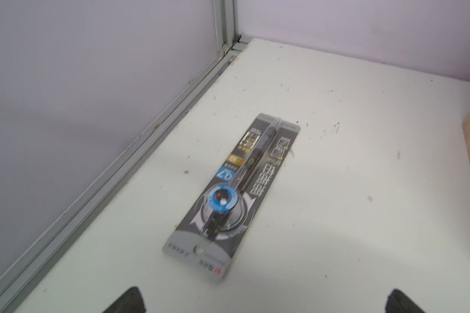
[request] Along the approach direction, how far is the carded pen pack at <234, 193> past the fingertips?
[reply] Approx. 13.0 cm
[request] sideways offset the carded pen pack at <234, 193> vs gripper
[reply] 2.7 cm to the left
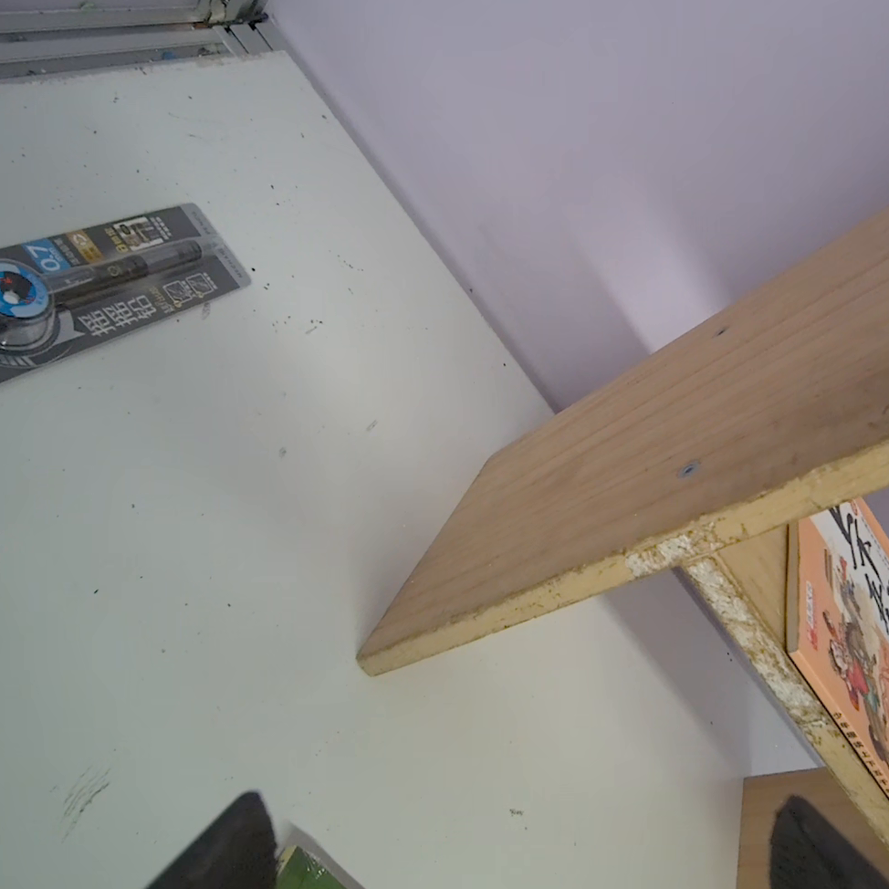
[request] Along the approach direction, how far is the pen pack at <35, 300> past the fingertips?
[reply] Approx. 22.1 cm
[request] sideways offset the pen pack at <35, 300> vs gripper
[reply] 22.3 cm to the left
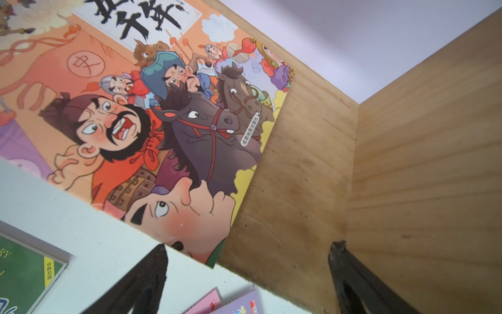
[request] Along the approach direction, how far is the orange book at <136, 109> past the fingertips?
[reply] Approx. 5.0 cm
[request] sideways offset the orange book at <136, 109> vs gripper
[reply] 7.2 cm to the left
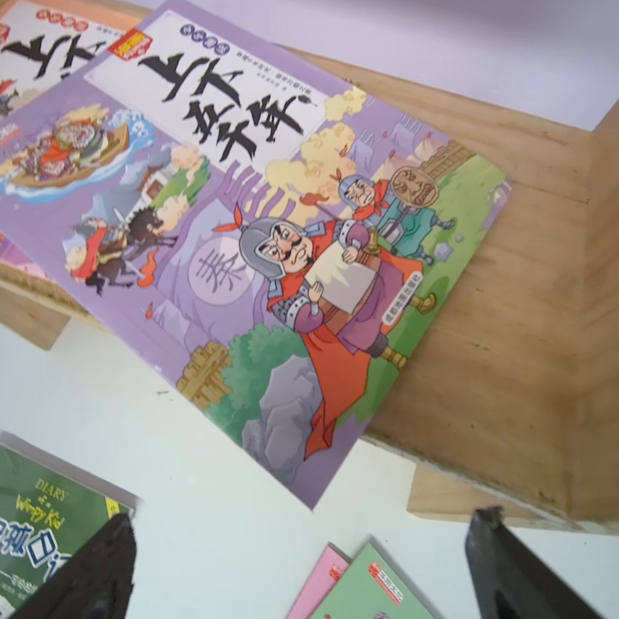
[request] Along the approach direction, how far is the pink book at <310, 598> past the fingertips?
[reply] Approx. 11.5 cm
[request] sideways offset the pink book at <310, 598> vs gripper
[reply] 0.9 cm to the right
